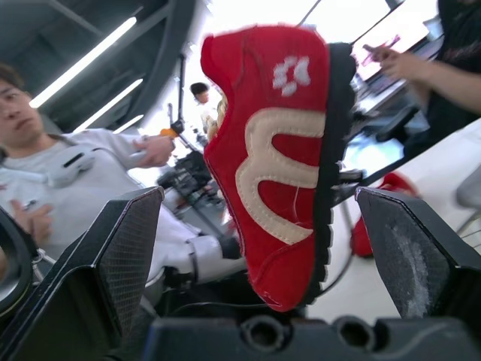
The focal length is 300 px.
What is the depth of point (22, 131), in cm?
84.6
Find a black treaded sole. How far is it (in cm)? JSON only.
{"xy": [341, 97], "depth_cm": 10.8}
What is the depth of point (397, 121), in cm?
100.9
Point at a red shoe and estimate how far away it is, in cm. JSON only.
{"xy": [286, 124], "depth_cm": 11.7}
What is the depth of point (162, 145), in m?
0.926
